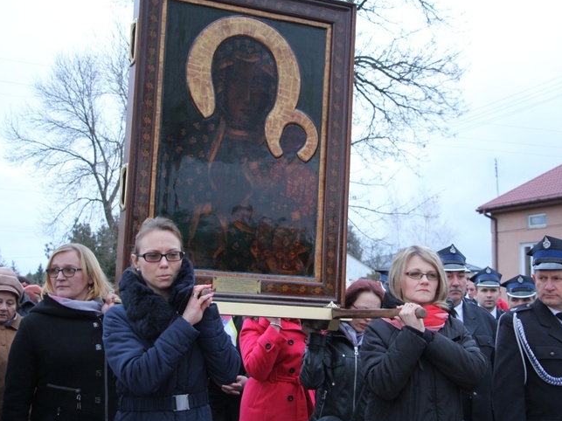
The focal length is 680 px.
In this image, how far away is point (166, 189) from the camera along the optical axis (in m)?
3.96

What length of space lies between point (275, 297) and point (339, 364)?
1.79ft

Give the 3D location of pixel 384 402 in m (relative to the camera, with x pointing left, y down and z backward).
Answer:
(-0.50, 0.93, -3.30)

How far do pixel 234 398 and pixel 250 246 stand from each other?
1.68 metres

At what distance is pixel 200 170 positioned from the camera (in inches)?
160

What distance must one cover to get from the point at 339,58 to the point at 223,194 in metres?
1.17

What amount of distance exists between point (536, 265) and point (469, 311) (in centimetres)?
154

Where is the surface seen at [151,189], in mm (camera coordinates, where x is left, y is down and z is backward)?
(734, -121, -3904)

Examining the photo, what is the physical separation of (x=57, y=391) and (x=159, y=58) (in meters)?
1.94

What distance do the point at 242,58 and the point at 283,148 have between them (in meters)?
0.60

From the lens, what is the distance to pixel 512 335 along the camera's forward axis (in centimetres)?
399

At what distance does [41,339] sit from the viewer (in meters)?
3.77

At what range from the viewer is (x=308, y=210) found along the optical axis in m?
4.25

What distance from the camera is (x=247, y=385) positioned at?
4.60m

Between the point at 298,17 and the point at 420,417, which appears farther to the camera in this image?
the point at 298,17

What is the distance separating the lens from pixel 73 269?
3.96 m

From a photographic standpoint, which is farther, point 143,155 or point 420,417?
point 143,155

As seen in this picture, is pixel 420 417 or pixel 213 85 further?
pixel 213 85

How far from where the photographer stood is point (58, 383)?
375 cm

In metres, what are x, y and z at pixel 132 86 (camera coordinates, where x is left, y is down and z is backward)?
(0.85, -0.71, -3.95)

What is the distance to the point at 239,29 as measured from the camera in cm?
419
